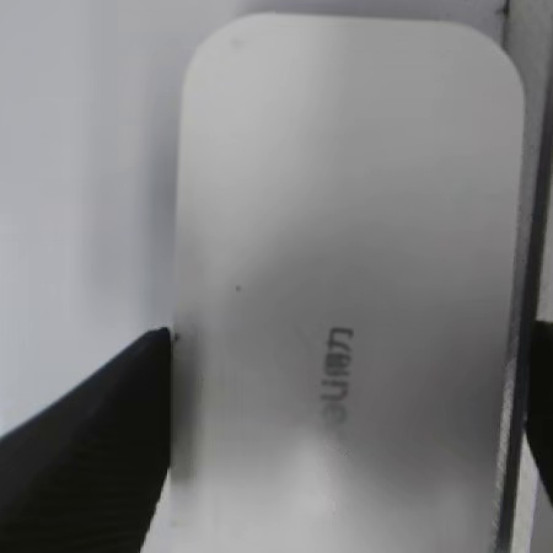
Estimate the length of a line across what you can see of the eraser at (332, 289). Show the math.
Actual size ≈ 6.0 cm
Edge pixels: (177, 283), (510, 296)
Size in pixels = √((510 - 177)² + (296 - 283)²) = 333 px
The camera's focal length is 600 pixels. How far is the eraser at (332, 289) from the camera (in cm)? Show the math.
Depth = focal length · actual size / size in pixels = 600 · 6.0 / 333 = 10.8 cm
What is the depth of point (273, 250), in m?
0.108
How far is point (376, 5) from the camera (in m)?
0.133
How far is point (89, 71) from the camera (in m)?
0.142
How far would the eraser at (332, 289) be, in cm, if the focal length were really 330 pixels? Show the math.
Depth = focal length · actual size / size in pixels = 330 · 6.0 / 333 = 5.9 cm
